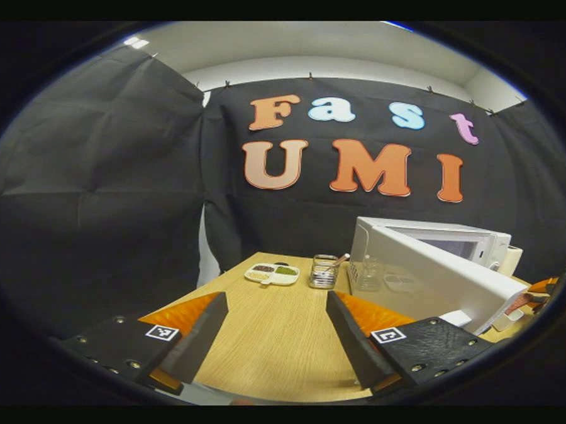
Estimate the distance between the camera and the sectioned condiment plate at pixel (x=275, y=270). 63.7 centimetres, roughly.
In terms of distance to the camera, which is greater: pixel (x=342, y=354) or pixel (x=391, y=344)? Pixel (x=342, y=354), it's more distant.
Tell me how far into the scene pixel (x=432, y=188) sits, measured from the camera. Roughly 76.9 centimetres.
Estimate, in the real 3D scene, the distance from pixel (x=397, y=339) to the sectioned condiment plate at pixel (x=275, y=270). About 59.7 centimetres.
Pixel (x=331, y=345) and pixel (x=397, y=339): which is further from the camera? It's pixel (x=331, y=345).
